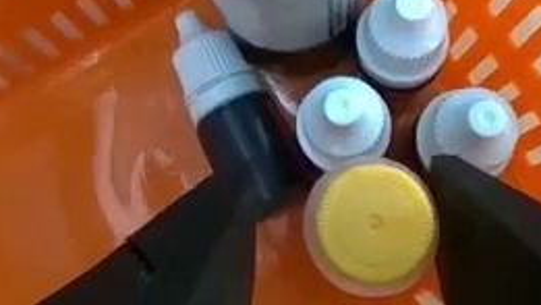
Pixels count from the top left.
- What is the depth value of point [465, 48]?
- 13.2 cm
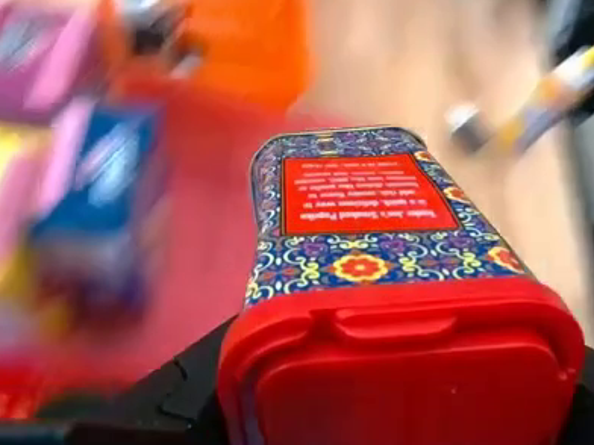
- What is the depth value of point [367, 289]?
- 6.2 cm
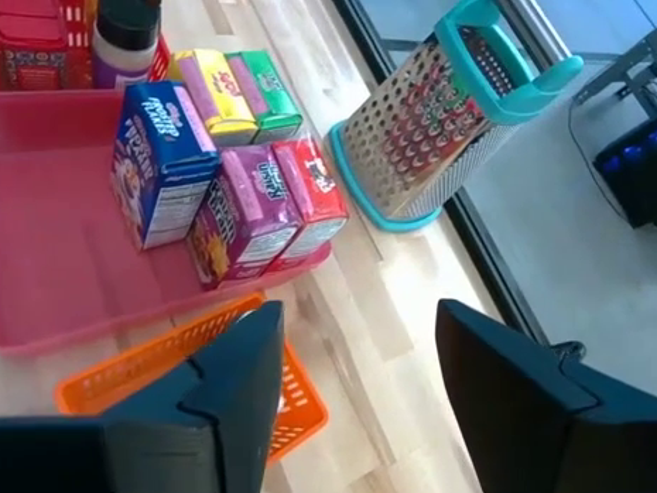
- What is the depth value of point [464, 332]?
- 9.1 cm
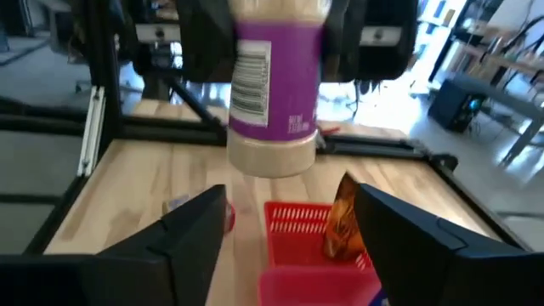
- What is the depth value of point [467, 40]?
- 335.2 cm
